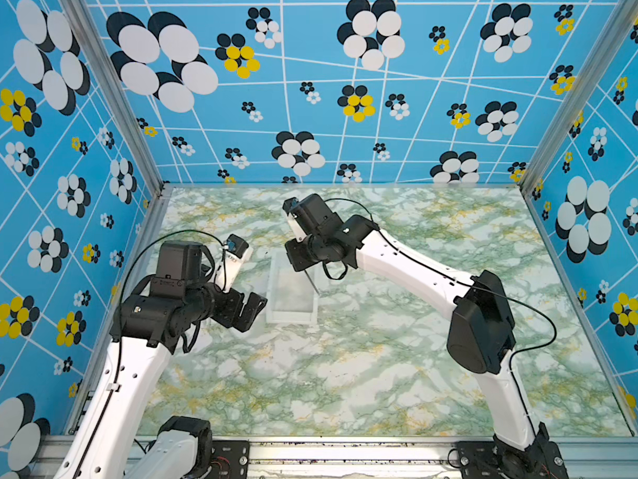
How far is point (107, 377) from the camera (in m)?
0.45
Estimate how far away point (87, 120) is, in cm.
91.5
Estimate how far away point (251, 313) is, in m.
0.65
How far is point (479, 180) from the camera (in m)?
1.25
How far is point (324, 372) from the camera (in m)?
0.87
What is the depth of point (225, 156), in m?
1.19
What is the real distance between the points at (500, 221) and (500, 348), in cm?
66.3
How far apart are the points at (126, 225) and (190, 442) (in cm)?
70.5
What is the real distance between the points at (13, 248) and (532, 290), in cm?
115.1
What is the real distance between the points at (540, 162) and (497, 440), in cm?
82.1
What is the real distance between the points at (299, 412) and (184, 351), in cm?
34.9
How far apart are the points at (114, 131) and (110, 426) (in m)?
0.83
